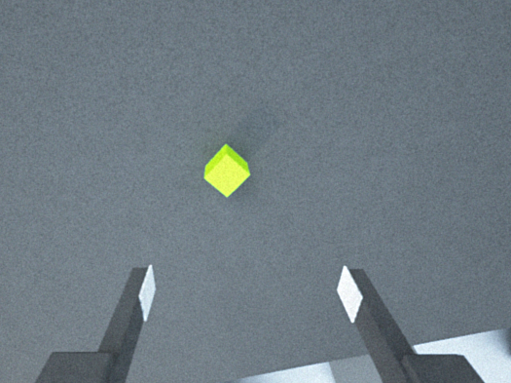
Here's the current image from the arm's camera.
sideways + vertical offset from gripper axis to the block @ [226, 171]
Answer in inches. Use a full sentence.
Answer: Along its own axes, the gripper should go toward the block @ [226, 171] by 0.4 inches left and 1.0 inches up.
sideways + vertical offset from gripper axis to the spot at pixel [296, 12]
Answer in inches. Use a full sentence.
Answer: Along its own axes, the gripper should go toward the spot at pixel [296, 12] by 1.0 inches right and 4.0 inches up.
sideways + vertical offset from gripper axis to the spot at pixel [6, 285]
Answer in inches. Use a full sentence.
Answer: Along its own axes, the gripper should go toward the spot at pixel [6, 285] by 7.5 inches left and 3.2 inches down.
